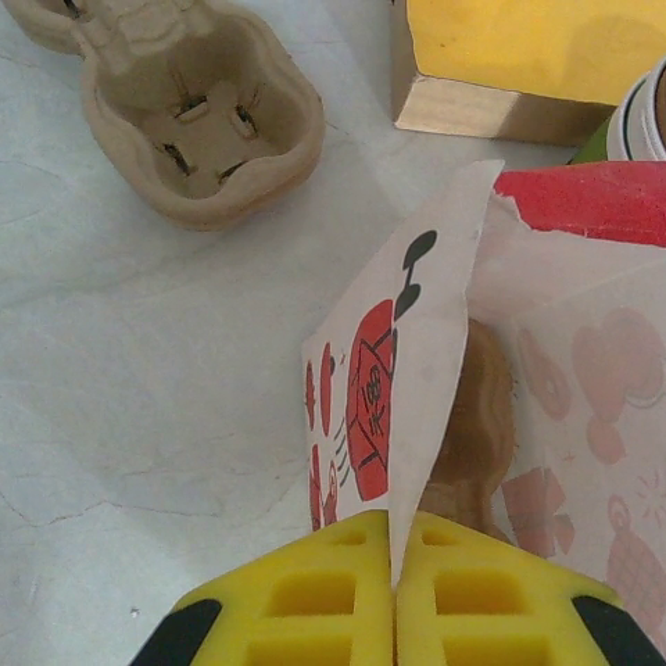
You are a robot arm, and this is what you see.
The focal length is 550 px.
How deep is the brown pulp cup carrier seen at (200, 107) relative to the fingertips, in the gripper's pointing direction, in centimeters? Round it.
Roughly 27 cm ahead of the tips.

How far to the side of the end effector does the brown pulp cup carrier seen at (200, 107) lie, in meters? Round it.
0.11 m left, more or less.

